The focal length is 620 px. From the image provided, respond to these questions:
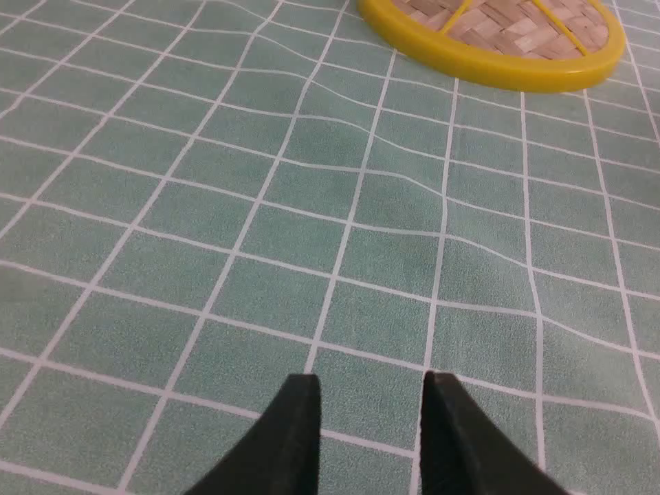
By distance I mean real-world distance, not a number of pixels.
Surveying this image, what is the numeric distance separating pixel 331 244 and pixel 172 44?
20.0cm

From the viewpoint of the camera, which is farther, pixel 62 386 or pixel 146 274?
pixel 146 274

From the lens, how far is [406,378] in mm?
254

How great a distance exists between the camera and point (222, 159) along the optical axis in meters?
0.337

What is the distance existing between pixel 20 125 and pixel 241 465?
30.6 centimetres

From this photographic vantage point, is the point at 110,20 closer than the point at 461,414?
No

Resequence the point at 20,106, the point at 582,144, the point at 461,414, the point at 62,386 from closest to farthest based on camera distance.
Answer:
the point at 461,414 → the point at 62,386 → the point at 20,106 → the point at 582,144

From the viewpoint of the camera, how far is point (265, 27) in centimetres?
44.6

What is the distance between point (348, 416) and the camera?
0.238 meters

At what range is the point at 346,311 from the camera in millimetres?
275

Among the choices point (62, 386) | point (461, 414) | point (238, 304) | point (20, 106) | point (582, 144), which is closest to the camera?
point (461, 414)

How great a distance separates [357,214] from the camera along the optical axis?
1.054 feet

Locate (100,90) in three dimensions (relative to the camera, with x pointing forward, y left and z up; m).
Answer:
(0.365, 0.132, 0.091)

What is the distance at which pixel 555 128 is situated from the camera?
0.419m

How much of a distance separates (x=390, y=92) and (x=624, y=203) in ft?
0.538

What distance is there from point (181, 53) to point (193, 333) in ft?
0.737

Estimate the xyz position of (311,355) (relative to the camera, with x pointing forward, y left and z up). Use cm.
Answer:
(25.6, 0.8, -4.5)

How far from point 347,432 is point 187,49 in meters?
0.285

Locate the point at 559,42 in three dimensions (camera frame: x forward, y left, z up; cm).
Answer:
(46.3, -17.1, 15.3)

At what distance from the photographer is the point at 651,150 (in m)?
0.418

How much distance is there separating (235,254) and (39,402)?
4.03 inches

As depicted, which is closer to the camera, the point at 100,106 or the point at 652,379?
the point at 652,379

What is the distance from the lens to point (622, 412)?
0.254 meters
